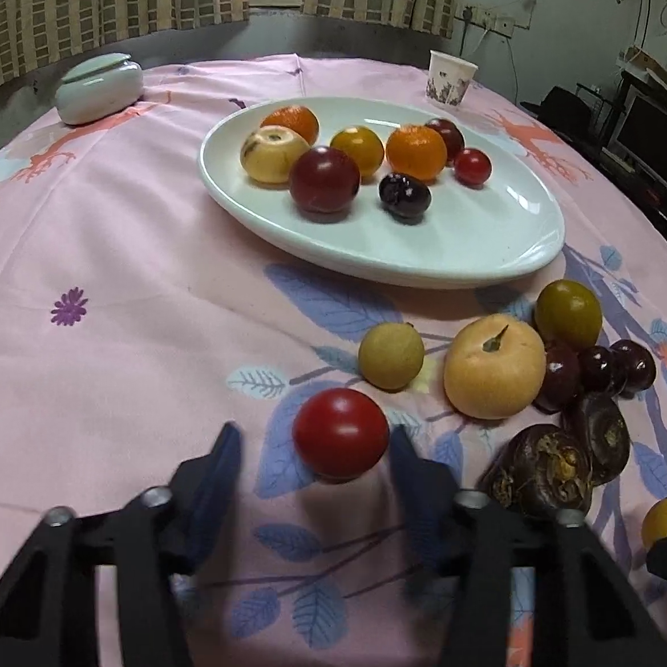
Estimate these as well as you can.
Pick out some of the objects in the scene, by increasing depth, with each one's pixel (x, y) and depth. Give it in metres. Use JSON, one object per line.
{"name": "brown water chestnut", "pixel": [543, 468], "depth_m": 0.097}
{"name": "red cherry tomato", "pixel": [340, 434], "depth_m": 0.102}
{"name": "brown water chestnut", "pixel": [595, 420], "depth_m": 0.113}
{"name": "pale yellow apple", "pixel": [495, 367], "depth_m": 0.115}
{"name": "dark red grape", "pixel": [596, 363], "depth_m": 0.127}
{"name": "dark red grape", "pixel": [561, 381], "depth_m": 0.128}
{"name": "dark red grape", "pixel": [324, 179], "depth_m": 0.173}
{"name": "dark red grape", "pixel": [405, 196], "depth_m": 0.187}
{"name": "white oval plate", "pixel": [508, 228], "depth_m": 0.210}
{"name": "red cherry tomato", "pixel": [472, 167], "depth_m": 0.227}
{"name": "dark red grape", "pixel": [453, 140], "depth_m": 0.236}
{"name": "white ceramic jar", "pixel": [99, 87], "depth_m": 0.307}
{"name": "white paper cup", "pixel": [449, 77], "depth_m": 0.356}

